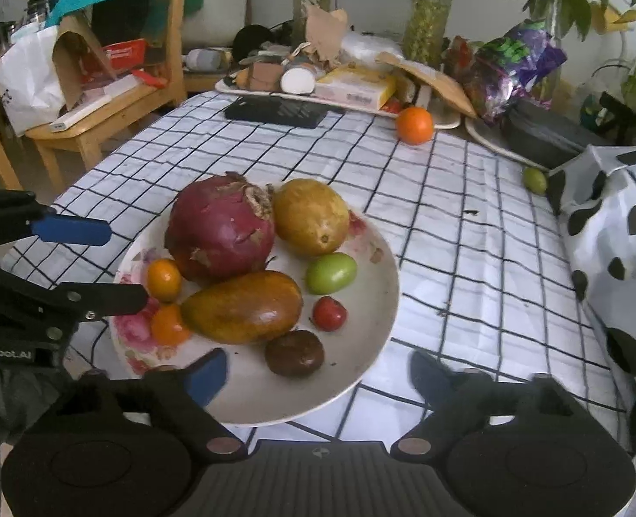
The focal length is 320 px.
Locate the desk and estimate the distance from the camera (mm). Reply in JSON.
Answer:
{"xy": [454, 232], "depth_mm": 288}

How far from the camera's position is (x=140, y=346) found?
7.30 inches

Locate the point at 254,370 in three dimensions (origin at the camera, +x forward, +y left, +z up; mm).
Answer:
(192, 40, -69)

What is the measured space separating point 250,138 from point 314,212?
236mm

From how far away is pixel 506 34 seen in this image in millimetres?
374

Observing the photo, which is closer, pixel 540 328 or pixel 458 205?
pixel 540 328

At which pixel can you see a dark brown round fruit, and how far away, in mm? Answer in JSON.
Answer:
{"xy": [295, 352], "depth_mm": 177}

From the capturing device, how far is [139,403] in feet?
0.224

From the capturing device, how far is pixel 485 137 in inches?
16.16

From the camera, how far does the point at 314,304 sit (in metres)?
0.210

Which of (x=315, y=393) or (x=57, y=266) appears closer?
(x=315, y=393)

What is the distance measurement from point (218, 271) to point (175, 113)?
0.404 metres

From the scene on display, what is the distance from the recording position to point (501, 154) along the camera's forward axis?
0.400 m

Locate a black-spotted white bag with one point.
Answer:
(619, 250)

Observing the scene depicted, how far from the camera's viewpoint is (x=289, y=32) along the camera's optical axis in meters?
0.725

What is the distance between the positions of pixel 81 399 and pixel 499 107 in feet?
1.792

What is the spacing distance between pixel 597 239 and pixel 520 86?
279 millimetres

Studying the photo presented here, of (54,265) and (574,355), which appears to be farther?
(54,265)

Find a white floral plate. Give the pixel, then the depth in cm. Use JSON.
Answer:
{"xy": [381, 276], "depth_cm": 22.1}

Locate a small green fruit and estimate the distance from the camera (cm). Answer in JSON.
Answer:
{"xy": [535, 179], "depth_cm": 33.9}

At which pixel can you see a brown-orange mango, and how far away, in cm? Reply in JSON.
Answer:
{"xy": [244, 307], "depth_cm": 17.9}

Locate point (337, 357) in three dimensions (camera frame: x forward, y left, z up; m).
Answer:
(0.193, -0.012, -0.061)

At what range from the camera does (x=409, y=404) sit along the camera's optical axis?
182 mm
